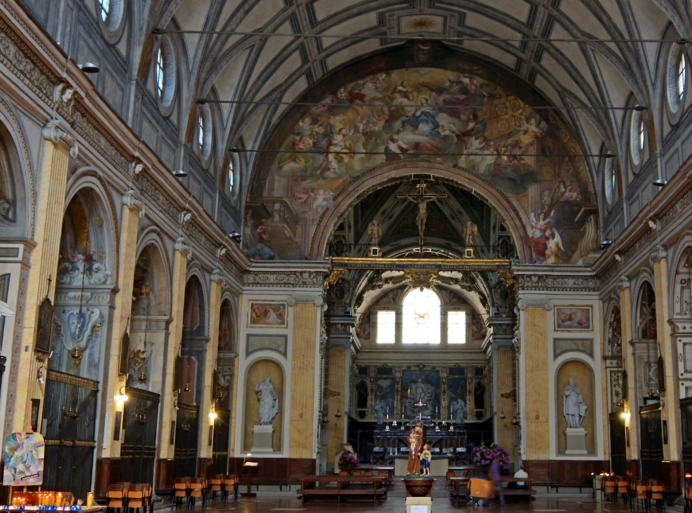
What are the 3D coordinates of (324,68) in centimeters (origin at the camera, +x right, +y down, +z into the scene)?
(-71, -615, 3268)

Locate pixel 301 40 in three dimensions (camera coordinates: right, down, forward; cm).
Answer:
(-136, -656, 3026)

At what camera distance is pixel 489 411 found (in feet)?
170

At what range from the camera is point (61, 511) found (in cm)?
1275

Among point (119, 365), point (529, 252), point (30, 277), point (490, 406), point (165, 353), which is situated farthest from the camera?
point (490, 406)

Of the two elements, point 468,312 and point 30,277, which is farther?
point 468,312

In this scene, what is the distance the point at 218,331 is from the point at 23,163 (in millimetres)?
14795

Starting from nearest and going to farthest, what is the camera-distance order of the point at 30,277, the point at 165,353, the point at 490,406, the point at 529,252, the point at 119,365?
the point at 30,277
the point at 119,365
the point at 165,353
the point at 529,252
the point at 490,406

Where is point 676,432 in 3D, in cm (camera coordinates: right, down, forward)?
(771, 412, 2316)

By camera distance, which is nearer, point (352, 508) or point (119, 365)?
point (119, 365)

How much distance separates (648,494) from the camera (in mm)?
22455

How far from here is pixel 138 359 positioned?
78.7ft

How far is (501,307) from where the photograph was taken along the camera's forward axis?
4649cm

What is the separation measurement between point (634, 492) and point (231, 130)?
15.3 metres

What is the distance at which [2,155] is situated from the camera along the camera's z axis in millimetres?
16018

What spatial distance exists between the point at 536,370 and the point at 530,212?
5142 mm

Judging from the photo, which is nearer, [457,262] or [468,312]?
[457,262]

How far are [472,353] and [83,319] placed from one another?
3686cm

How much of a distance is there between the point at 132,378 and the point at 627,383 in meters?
13.8

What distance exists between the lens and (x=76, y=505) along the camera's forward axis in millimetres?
13340

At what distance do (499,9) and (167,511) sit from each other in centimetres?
1680

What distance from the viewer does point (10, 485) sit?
12.9 meters

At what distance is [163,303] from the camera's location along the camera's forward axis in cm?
2456
